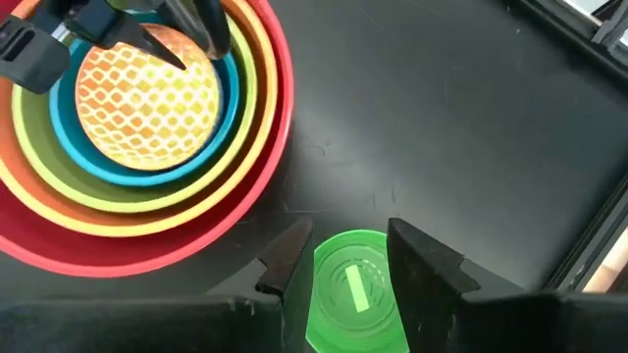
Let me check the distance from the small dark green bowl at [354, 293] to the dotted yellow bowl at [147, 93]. approx. 26.0 cm
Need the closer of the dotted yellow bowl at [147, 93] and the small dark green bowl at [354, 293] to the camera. the dotted yellow bowl
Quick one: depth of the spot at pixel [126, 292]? approx. 31.8 cm
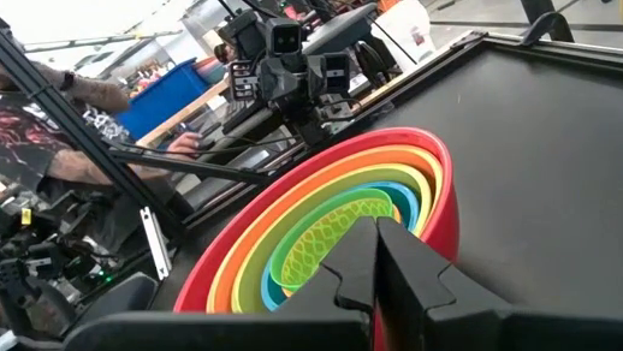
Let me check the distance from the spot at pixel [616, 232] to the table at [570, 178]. approx. 8.3 cm
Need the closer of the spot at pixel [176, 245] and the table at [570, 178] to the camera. the table at [570, 178]
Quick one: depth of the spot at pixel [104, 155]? approx. 74.8 cm
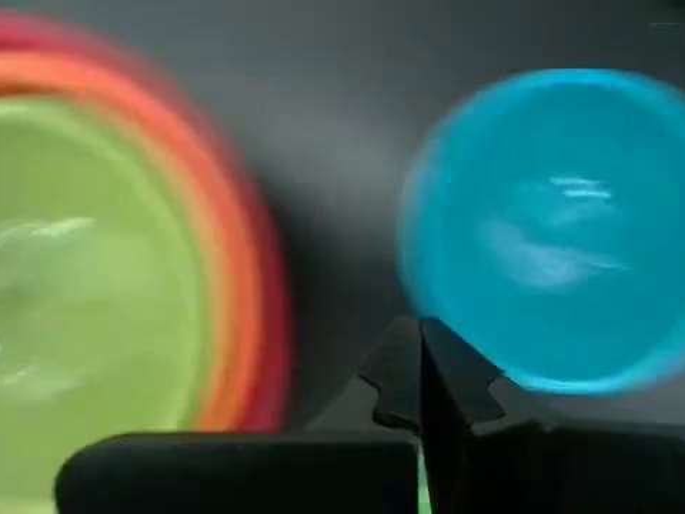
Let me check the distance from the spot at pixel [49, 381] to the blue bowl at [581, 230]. approx. 28.8 cm
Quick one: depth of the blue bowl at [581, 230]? approx. 24.5 cm
